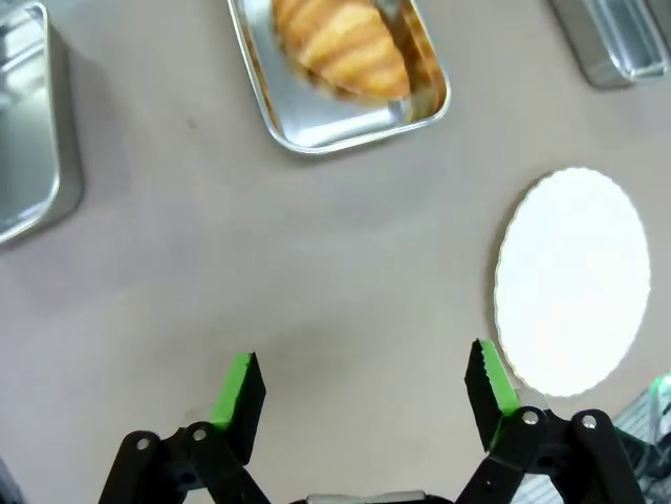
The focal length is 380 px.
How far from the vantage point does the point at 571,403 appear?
33.1 centimetres

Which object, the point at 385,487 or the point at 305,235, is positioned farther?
the point at 385,487

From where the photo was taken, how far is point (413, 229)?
291mm

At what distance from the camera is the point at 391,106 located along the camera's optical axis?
0.923 ft

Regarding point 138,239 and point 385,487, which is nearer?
point 138,239

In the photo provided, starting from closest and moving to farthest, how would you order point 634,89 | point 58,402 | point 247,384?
point 247,384
point 58,402
point 634,89

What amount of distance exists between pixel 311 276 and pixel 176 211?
0.11 m

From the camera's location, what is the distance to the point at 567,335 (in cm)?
31.2

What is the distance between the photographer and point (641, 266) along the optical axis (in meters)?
0.32

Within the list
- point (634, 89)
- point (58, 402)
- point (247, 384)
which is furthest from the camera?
point (634, 89)

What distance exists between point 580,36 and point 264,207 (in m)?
0.36

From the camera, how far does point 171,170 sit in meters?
0.26

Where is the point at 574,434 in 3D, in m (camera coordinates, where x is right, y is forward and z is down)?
(0.065, 0.082, 0.048)

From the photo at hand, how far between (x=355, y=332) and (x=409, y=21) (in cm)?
23.7

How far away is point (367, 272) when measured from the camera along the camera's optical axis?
28.6cm

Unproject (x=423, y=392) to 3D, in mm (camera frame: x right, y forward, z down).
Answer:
(73, 299, 112)

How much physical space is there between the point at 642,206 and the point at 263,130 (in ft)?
1.37

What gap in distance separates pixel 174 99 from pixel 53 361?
236 mm

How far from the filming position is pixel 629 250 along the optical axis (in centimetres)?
32.1

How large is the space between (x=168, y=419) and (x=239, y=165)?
0.21 m

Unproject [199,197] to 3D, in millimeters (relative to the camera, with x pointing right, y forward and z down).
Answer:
(-99, 263, -44)

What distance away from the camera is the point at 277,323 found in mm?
277

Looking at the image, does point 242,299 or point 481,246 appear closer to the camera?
point 242,299
